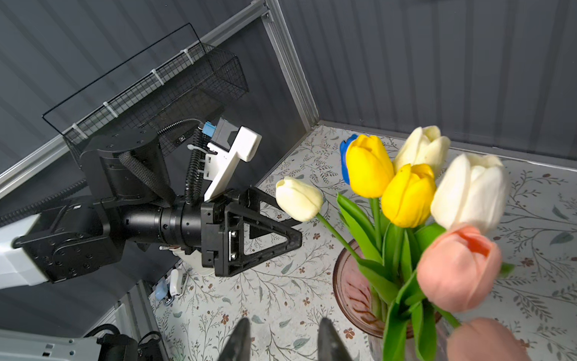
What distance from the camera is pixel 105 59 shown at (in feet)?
1.814

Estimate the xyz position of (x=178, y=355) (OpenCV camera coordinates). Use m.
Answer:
(-0.225, 0.332, 0.506)

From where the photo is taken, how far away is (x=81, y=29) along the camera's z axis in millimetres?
518

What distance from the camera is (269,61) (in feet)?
2.617

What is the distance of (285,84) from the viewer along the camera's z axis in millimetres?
852

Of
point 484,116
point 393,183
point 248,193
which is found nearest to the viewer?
point 393,183

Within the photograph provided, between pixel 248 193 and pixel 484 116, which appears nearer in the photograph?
pixel 248 193

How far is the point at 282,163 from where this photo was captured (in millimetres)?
812

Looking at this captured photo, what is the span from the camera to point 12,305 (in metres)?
0.558

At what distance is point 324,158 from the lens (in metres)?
0.740

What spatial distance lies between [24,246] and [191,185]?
0.163 m

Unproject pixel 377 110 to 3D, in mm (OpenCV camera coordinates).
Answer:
(240, -176, 694)

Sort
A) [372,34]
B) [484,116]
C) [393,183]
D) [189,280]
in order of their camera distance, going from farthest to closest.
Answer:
[189,280] > [372,34] > [484,116] > [393,183]

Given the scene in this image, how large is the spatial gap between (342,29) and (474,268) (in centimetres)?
63.8

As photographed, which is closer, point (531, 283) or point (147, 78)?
point (531, 283)

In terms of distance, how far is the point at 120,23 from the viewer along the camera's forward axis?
555 mm

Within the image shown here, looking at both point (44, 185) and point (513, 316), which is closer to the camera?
point (513, 316)

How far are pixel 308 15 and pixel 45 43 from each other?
0.576m

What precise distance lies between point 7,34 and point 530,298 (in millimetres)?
928

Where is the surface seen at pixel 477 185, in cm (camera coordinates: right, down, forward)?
(10.0, 0.3, 13.6)

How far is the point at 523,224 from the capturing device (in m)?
0.403

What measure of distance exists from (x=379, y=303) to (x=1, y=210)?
2.344ft

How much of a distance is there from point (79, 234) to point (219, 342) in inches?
13.71
